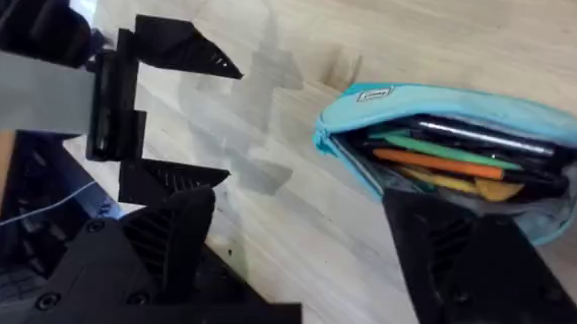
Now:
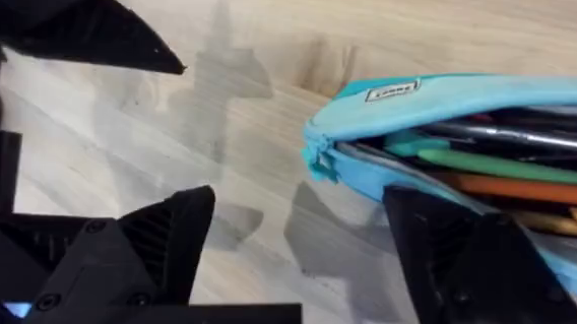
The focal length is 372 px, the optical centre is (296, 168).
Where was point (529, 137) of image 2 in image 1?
[454, 131]
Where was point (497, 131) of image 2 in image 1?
[434, 126]
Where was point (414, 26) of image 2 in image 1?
[402, 45]
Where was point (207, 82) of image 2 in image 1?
[259, 75]
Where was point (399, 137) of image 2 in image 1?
[376, 125]
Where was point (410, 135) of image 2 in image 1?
[383, 124]
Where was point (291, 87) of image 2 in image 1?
[316, 82]
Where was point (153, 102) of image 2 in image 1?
[222, 86]
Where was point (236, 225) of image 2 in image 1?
[274, 177]
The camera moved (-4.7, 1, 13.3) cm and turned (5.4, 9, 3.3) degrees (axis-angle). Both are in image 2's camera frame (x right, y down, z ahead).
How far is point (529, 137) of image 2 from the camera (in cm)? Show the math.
Match in image 1: (454, 131)
Lens distortion: small
Corrected for the turn = (454, 131) rotated by (-5.4, -9, -3.3) degrees = (387, 160)
Disparity in x = 387 - 529 = -142 px
Pixels from centre = 387 - 296 = 91 px
Depth = (focal length × move right - pixels from centre × move ahead) / disparity = (372 × (-4.7) - 91 × 13.3) / (-142) = (-1748.4 - 1210.3) / (-142) = -2958.7 / (-142) = 20.8 cm
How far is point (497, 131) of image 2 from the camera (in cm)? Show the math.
Match in image 1: (434, 126)
Lens distortion: small
Corrected for the turn = (434, 126) rotated by (-5.4, -9, -3.3) degrees = (369, 156)
Disparity in x = 369 - 497 = -128 px
Pixels from centre = 369 - 296 = 73 px
Depth = (focal length × move right - pixels from centre × move ahead) / disparity = (372 × (-4.7) - 73 × 13.3) / (-128) = (-1748.4 - 970.9) / (-128) = -2719.3 / (-128) = 21.2 cm
